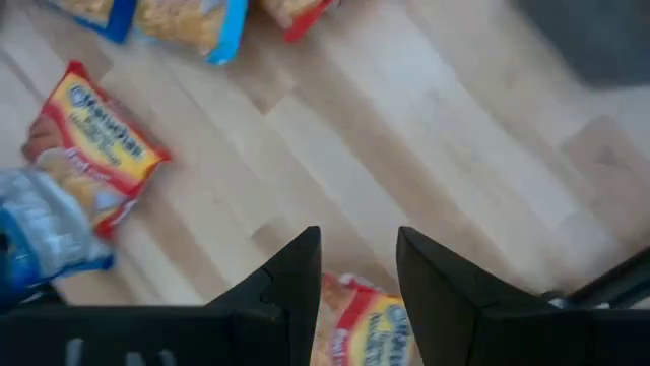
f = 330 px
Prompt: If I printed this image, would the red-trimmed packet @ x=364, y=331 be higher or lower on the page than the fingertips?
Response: In the image, the red-trimmed packet @ x=364, y=331 appears lower than the fingertips.

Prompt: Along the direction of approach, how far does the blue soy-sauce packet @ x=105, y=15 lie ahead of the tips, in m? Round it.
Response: 0.24 m along the approach axis.

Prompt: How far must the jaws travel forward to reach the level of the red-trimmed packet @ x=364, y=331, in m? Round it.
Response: Estimated 0.12 m.

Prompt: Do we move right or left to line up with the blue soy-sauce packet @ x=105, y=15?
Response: left

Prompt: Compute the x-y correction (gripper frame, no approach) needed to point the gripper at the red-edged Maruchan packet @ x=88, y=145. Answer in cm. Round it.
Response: Shift 24 cm to the left and 2 cm down.

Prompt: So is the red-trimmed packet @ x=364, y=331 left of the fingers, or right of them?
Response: Right, that's it.

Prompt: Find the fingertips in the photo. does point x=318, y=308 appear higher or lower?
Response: In the photo, point x=318, y=308 appears lower than the fingertips.

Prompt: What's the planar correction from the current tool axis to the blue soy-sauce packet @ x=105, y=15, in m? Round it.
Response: The alignment correction needed for the blue soy-sauce packet @ x=105, y=15 in the end effector's frame is 0.22 m to the left and 0.10 m up.

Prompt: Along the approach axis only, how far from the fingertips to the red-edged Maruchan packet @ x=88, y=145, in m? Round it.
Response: Something like 0.21 m.

